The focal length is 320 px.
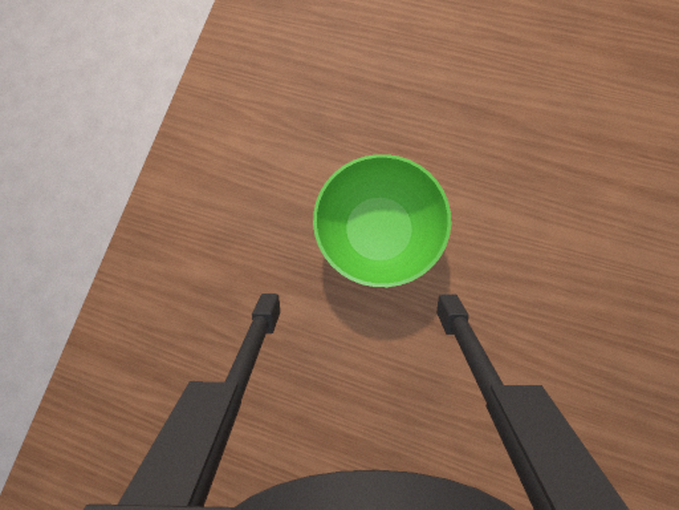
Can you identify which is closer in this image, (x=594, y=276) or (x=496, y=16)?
(x=594, y=276)

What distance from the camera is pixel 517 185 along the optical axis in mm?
304

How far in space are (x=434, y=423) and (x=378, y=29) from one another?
398 millimetres

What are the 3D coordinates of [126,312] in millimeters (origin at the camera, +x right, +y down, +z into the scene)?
(-208, 56, 309)

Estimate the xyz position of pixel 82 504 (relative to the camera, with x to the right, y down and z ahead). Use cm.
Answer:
(-23.0, 22.3, 28.2)

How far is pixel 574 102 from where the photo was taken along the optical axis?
314 millimetres

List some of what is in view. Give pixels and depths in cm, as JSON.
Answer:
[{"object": "bowl", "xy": [382, 221], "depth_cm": 30.3}]

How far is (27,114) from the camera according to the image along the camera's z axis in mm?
1143

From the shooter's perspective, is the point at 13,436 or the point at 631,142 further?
the point at 13,436

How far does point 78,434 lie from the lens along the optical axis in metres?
0.292

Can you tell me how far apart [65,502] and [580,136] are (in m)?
0.589

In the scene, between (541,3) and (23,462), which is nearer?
(23,462)

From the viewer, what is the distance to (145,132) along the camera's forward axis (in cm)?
109.9

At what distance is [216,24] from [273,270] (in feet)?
0.952

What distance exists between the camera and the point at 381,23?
34.3cm

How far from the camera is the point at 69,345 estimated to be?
0.307 meters

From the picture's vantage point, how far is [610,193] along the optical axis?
0.297m

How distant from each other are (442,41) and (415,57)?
3.3 cm
